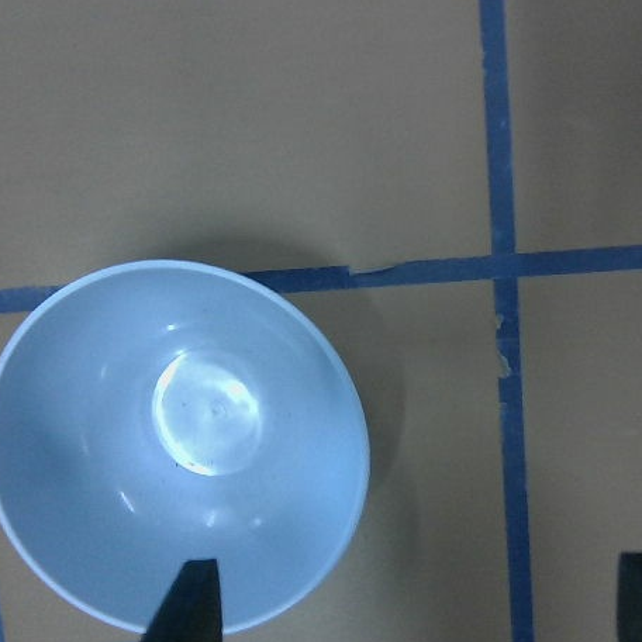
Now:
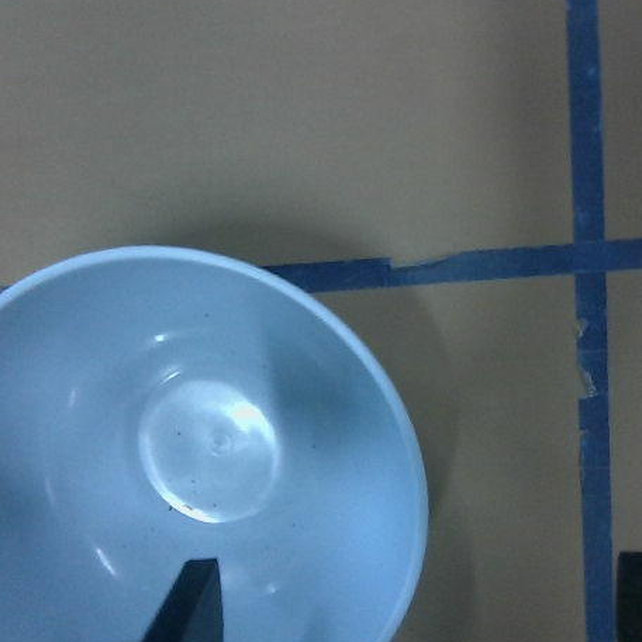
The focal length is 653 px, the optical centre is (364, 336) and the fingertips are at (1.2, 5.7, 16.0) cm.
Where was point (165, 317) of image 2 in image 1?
[172, 313]
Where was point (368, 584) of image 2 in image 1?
[328, 518]
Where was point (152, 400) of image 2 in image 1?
[163, 378]
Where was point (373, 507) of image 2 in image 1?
[334, 460]
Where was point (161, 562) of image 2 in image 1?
[170, 504]
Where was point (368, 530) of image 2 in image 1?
[330, 477]
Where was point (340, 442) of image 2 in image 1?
[309, 412]
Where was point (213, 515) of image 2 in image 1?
[210, 470]
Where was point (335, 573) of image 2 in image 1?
[304, 512]
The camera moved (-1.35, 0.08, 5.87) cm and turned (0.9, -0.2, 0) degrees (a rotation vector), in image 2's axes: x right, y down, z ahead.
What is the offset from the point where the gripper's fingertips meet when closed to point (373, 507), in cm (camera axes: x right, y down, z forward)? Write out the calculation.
Match in image 1: (334, 460)
Lens distortion: small
Corrected for the turn = (334, 460) rotated by (-0.9, 0.2, 0) degrees = (336, 471)
Disparity in x = 336 − 373 = -37 px
Pixels from centre = 336 − 364 = -28 px
Depth = (focal length × move right − pixels from centre × move ahead) ÷ disparity = (653 × (-1.35) − (-28) × 5.87) ÷ (-37) = (-881.55 − (-164.36)) ÷ (-37) = -717.19 ÷ (-37) = 19.4 cm
Right of the camera = (x − centre x) × depth ÷ focal length = (373 − 364) × 19.4 ÷ 653 = 0.3 cm
Down from the camera = (y − centre y) × depth ÷ focal length = (507 − 336) × 19.4 ÷ 653 = 5.1 cm
Offset = (right, down, depth) − fingertips = (0.3, 5.1, 19.4) − (1.2, 5.7, 16.0) = (-0.9, -0.6, 3.4) cm
Between the fingers? no
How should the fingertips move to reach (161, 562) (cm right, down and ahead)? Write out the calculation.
Match in image 1: (170, 504)
Lens distortion: small
Corrected for the turn = (170, 504) rotated by (-0.9, 0.2, 0) degrees = (172, 515)
Disparity in y = 515 − 562 = -47 px
Pixels from centre = 515 − 336 = 179 px
Depth = (focal length × move down − pixels from centre × move ahead) ÷ disparity = (653 × 0.08 − 179 × 5.87) ÷ (-47) = (52.24 − 1050.73) ÷ (-47) = -998.49 ÷ (-47) = 21.2 cm
Right of the camera = (x − centre x) × depth ÷ focal length = (161 − 364) × 21.2 ÷ 653 = -6.6 cm
Down from the camera = (y − centre y) × depth ÷ focal length = (562 − 336) × 21.2 ÷ 653 = 7.3 cm
Offset = (right, down, depth) − fingertips = (-6.6, 7.3, 21.2) − (1.2, 5.7, 16.0) = (-7.8, 1.6, 5.2) cm
Between the fingers? no
